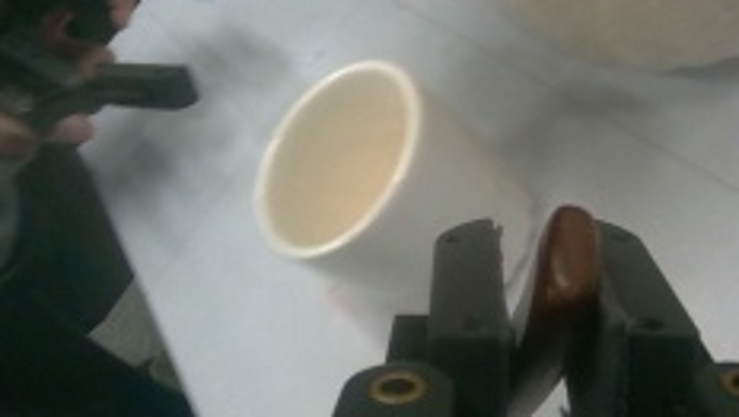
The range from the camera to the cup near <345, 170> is 24 cm.
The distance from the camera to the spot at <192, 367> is 33 cm.
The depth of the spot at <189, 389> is 33 cm.
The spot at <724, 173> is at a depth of 19 cm.
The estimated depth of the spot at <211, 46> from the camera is 45 cm.
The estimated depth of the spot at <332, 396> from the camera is 26 cm.
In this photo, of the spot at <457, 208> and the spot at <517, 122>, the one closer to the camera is the spot at <457, 208>.
